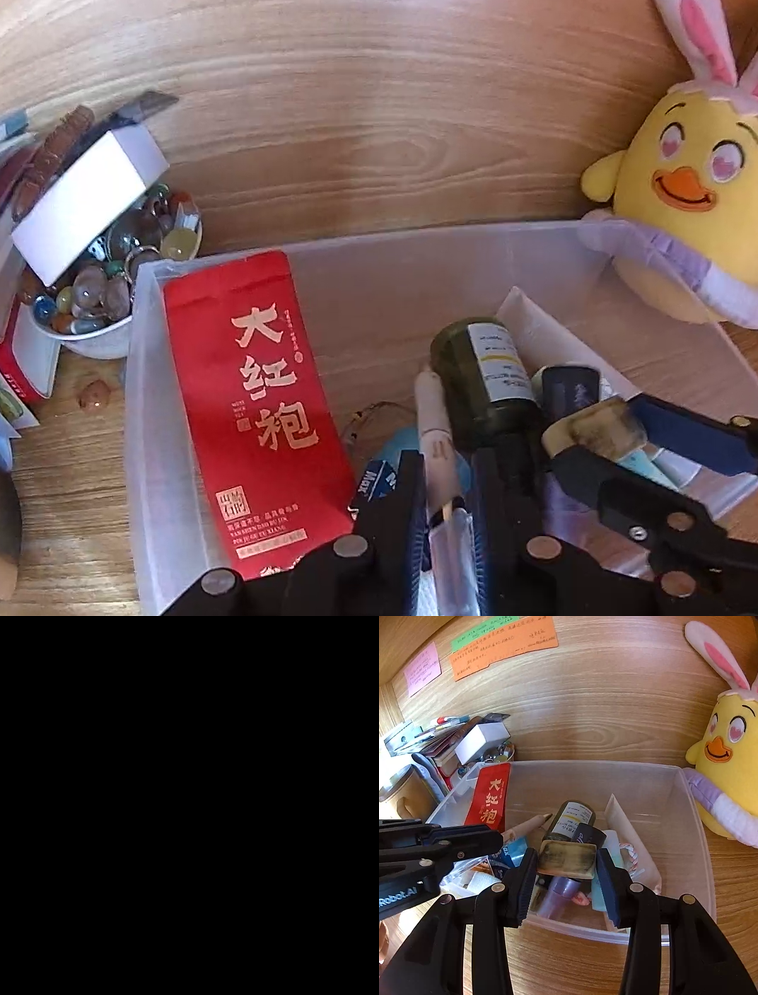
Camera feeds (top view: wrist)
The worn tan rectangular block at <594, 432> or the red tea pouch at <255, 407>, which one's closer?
the worn tan rectangular block

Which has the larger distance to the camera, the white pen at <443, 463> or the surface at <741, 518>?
the surface at <741, 518>

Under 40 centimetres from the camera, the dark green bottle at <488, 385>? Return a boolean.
true

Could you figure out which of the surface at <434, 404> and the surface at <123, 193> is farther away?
the surface at <123, 193>

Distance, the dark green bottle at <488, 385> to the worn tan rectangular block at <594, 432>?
about 5.1 centimetres

